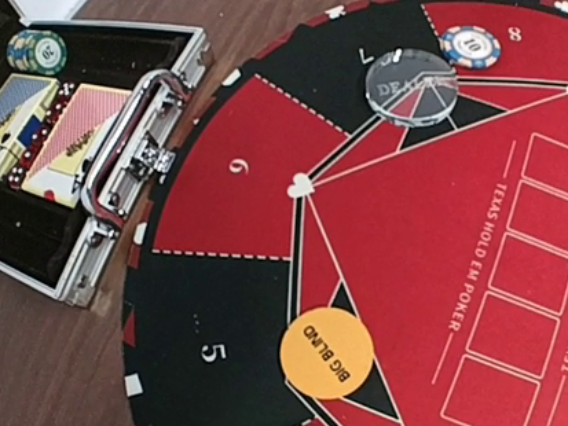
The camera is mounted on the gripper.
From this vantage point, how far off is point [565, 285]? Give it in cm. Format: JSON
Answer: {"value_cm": 22.2}
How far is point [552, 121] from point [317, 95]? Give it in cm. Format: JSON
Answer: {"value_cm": 15.8}
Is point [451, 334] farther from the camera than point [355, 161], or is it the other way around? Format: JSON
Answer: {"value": "point [355, 161]"}
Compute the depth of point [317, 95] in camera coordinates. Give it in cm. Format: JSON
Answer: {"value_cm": 30.4}
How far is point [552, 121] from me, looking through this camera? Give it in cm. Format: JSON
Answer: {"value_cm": 26.4}
